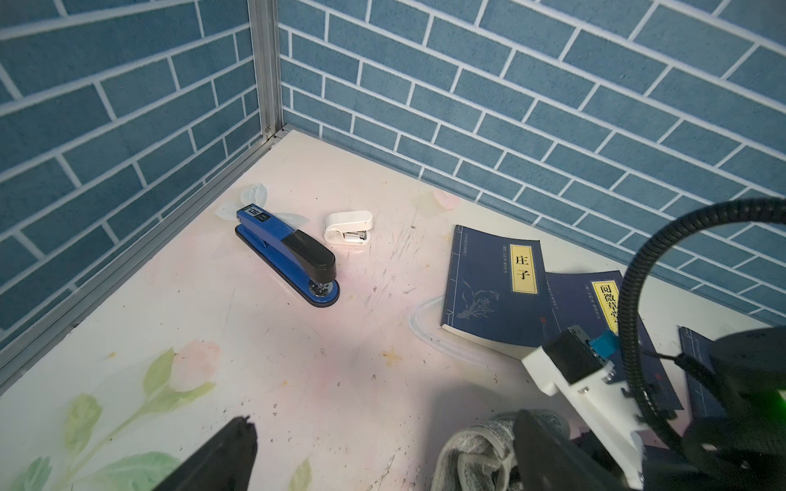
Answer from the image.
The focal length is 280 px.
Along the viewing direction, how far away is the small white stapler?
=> In camera coordinates, the small white stapler has a depth of 361 millimetres.
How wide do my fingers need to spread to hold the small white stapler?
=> To grasp the small white stapler, the gripper must open about 43 millimetres.
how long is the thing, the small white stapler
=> The physical length of the small white stapler comes to roughly 62 millimetres.
